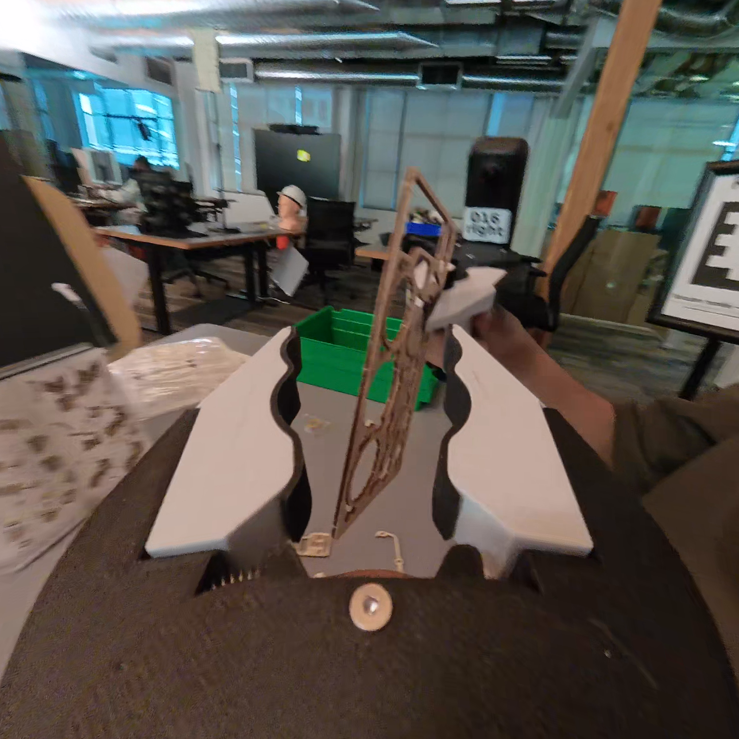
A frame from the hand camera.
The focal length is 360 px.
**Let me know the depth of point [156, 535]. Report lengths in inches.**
2.5

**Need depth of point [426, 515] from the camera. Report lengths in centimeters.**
44.5

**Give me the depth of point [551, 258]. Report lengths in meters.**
2.603

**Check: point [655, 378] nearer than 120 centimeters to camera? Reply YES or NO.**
NO

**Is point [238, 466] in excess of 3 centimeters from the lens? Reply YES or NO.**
YES

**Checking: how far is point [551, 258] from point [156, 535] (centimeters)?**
301.6

